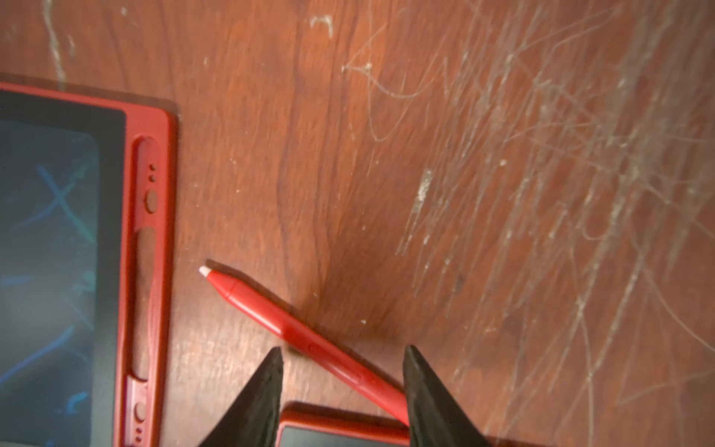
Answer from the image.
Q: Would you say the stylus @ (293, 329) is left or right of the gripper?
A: left
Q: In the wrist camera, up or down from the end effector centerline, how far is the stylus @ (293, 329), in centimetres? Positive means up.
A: +0.9
